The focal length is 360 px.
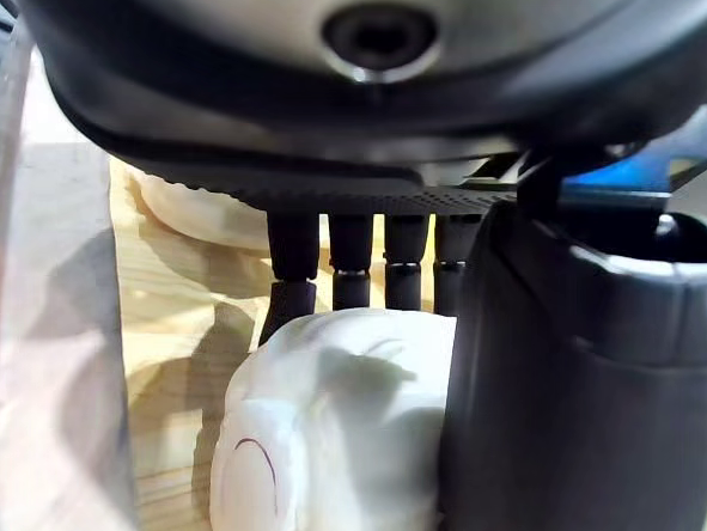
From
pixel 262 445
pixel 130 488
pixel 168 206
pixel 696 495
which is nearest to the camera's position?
pixel 696 495

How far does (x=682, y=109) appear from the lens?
0.043m

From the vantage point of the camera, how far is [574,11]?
36 millimetres

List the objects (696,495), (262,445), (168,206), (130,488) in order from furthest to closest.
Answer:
(168,206) > (130,488) > (262,445) > (696,495)

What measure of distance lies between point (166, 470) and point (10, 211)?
0.097 meters

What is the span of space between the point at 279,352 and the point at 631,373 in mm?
79

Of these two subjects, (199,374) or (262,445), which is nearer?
(262,445)

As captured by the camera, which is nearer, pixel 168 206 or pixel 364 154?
pixel 364 154

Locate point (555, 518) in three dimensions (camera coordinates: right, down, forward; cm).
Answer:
(2.9, 3.7, 4.8)

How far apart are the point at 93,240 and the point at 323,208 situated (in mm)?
89

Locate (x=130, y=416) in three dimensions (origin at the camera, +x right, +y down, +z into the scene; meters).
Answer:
(-0.070, 0.048, 0.117)

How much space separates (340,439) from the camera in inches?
2.97

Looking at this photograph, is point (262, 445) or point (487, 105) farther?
point (262, 445)

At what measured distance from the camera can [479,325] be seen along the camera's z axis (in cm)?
6.0

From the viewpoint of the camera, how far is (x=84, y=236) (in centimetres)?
13.3

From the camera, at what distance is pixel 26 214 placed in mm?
124

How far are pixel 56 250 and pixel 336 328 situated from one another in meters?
0.099

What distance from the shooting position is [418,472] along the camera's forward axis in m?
0.073

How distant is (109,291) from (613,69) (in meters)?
0.150

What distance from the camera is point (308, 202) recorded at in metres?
0.098

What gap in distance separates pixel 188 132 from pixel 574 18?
51 millimetres

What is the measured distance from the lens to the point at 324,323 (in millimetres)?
102

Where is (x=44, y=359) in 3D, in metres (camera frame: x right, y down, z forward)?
(-0.090, 0.028, 0.110)
